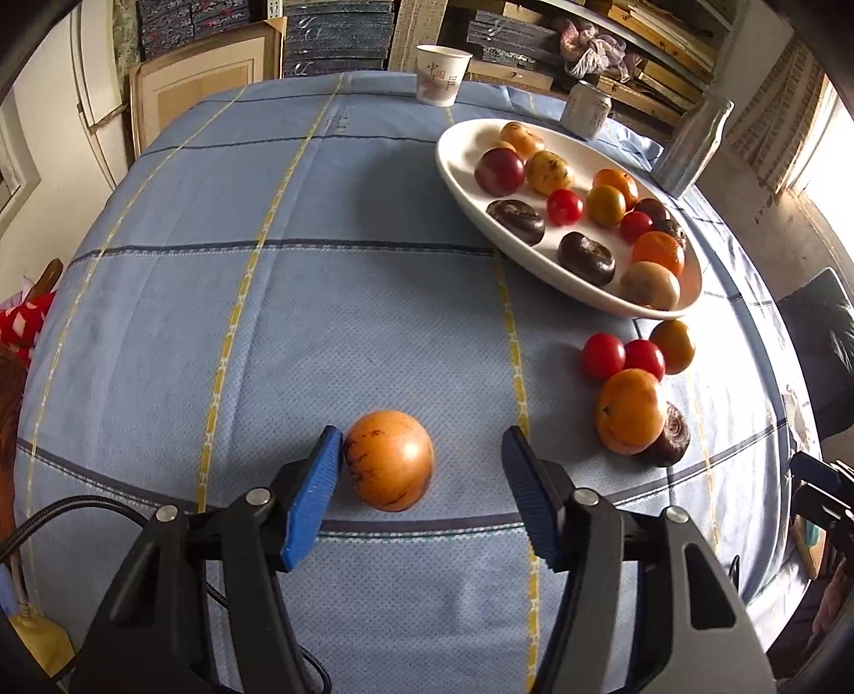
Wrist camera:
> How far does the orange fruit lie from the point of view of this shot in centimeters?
Estimated at 11.0 cm.
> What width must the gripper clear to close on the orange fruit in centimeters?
About 3.3 cm, judging by the image.
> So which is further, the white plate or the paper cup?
The paper cup.
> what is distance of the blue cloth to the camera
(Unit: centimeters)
Depth: 17.0 cm.
